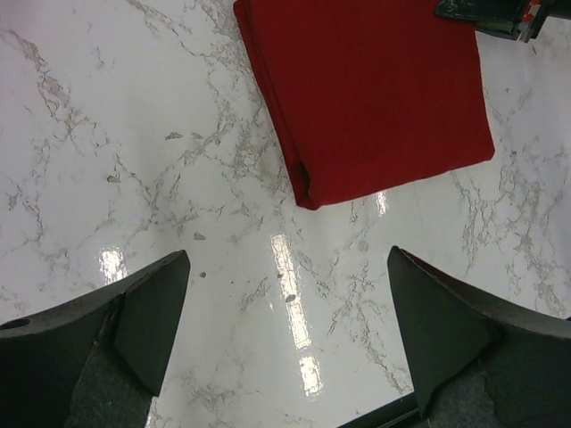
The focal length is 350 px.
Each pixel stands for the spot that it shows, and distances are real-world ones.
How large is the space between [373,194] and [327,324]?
0.141 m

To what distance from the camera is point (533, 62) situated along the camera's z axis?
459 mm

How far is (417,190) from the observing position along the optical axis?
0.389 m

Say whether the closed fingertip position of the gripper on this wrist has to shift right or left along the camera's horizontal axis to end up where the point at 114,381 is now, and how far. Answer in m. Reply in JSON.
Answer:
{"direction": "left", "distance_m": 0.043}

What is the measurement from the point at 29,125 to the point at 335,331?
0.322 m

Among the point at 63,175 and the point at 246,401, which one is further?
the point at 246,401

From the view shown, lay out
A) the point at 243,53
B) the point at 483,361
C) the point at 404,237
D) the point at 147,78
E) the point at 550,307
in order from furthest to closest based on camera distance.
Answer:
the point at 550,307 > the point at 404,237 > the point at 243,53 > the point at 147,78 > the point at 483,361

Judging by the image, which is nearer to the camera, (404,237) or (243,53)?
(243,53)

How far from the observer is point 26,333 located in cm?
6.4

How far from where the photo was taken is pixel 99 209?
0.285 metres

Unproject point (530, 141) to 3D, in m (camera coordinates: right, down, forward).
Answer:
(0.312, -0.096, 0.450)

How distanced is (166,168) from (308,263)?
0.158 meters

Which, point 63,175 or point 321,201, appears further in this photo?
point 321,201

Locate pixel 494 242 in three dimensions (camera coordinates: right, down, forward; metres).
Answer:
(0.248, 0.033, 0.422)

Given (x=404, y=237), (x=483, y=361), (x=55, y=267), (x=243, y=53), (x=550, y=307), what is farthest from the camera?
(x=550, y=307)

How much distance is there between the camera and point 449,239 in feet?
1.311

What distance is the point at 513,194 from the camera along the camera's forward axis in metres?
0.436

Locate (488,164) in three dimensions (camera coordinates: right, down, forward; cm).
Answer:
(24.2, -6.2, 42.5)

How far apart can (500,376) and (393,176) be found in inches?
11.90

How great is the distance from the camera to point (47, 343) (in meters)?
0.063

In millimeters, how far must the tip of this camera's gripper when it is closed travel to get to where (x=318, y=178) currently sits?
187

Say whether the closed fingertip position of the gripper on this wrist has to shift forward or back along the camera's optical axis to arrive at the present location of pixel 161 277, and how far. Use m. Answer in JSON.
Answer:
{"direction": "back", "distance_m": 0.031}

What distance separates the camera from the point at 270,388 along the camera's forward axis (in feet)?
1.065

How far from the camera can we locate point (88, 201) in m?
0.283

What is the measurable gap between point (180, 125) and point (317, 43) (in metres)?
0.150

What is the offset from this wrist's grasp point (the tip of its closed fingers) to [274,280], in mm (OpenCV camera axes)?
(-14, 43, 181)
